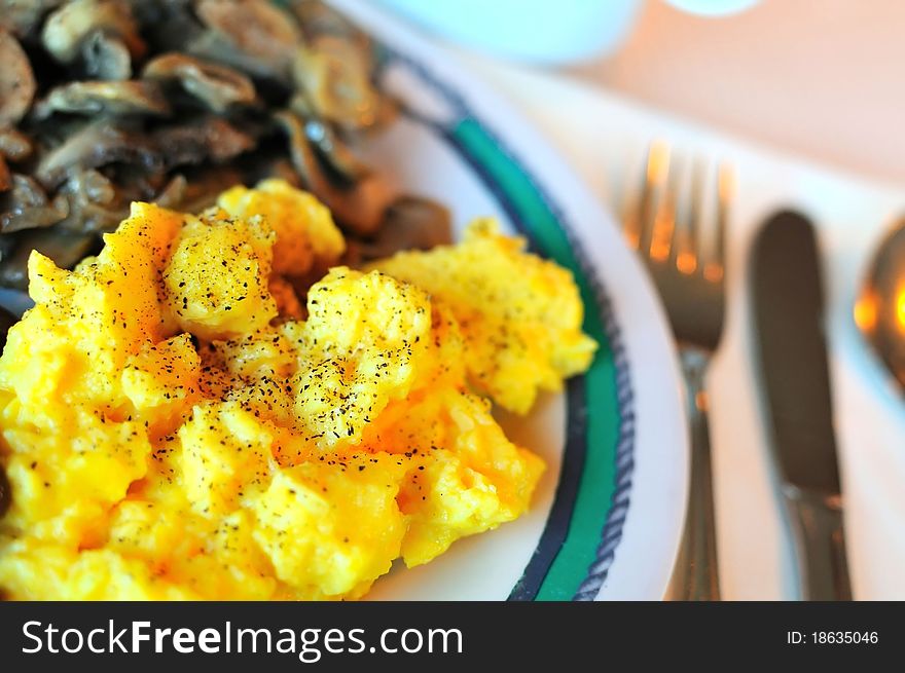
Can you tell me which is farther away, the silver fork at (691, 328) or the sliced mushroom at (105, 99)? Looks like the silver fork.
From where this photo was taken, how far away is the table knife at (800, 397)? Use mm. Somewhere near 347 millimeters.
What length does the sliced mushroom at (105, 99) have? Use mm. Around 30 millimeters, longest side.
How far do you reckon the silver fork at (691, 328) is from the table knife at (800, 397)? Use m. My estimate is 0.034 meters.
